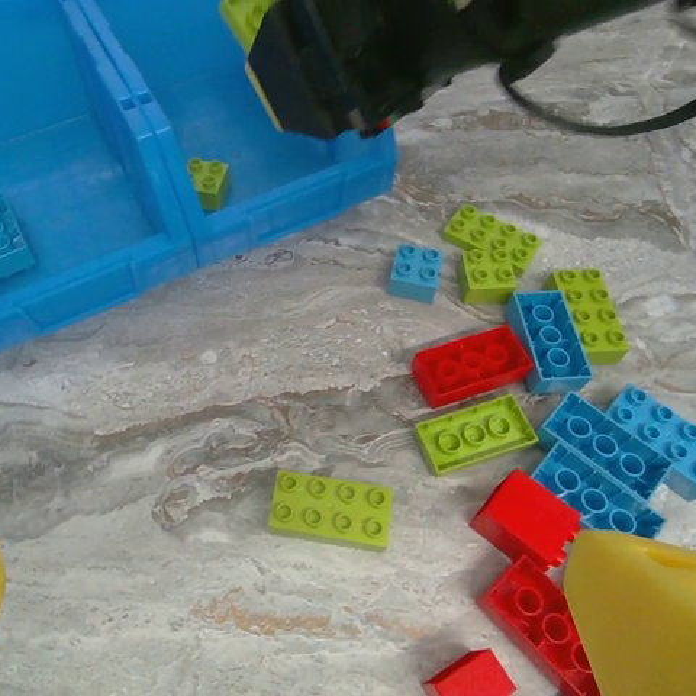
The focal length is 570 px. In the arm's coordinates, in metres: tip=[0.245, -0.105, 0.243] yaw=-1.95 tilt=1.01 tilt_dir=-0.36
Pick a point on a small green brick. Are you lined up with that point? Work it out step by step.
Small green brick: at (206, 179)
Going straight down, the gripper lands at: (298, 658)
Gap right in the image ~ -0.062 m
Gap up in the image ~ 0.312 m
Image right, in the arm's axes = (cos(yaw), sin(yaw)) = (cos(-1.95), sin(-1.95)) = (-0.370, -0.929)
Image up, in the arm's axes = (-sin(yaw), cos(yaw)) = (0.929, -0.370)
Move = gap right * image right + gap up * image up = -0.062 * (-0.370, -0.929) + 0.312 * (0.929, -0.370) = (0.313, -0.058) m
New position = tip + move = (0.245, -0.105) + (0.313, -0.058) = (0.558, -0.163) m
Distance to move = sqrt(0.313**2 + (-0.058)**2) = 0.318 m
Lined up (within 0.02 m)? 0.318 >= 0.02, so no
